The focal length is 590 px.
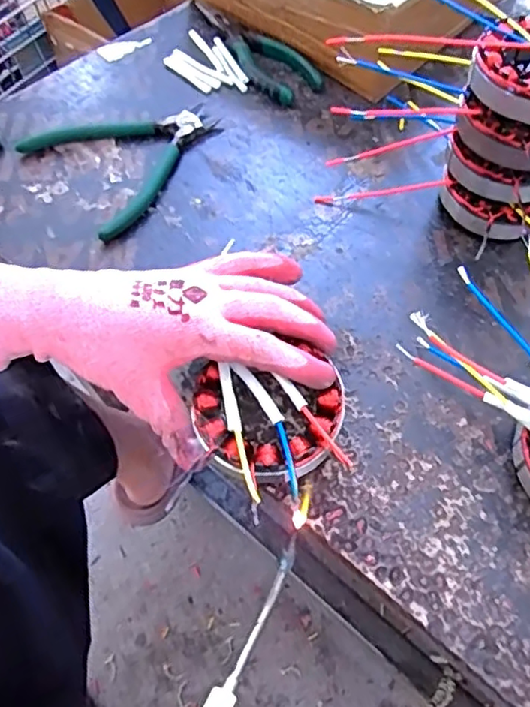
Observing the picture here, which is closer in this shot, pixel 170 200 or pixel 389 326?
pixel 389 326

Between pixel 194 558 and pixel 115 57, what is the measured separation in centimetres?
65.1

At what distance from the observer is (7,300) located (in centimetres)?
31.3

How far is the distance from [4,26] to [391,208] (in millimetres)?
872

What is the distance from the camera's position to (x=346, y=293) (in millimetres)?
413

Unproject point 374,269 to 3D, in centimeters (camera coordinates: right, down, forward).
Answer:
(8.3, -6.2, 42.3)

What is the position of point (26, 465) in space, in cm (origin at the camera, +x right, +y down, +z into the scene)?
(-18.1, 8.6, 50.5)

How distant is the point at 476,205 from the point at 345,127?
5.57 inches

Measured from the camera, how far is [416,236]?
43.6 centimetres

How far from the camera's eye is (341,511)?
34.3cm

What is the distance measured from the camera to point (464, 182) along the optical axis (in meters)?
0.40

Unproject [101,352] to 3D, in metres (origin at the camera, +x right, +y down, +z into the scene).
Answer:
(-0.081, -0.002, 0.321)

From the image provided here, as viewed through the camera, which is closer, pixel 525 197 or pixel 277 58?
pixel 525 197

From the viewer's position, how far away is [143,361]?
32.6 cm

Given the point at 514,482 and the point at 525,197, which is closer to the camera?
the point at 514,482

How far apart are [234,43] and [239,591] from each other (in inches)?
27.05

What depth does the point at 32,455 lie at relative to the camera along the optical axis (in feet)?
1.70

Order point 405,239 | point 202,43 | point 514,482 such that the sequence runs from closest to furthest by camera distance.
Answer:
point 514,482 < point 405,239 < point 202,43

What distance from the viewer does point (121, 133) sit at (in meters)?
0.49

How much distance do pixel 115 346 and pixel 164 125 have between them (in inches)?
9.63

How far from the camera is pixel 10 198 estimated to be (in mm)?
467

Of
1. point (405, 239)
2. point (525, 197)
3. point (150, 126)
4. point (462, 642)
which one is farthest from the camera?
point (150, 126)

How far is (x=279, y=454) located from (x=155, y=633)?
2.020ft
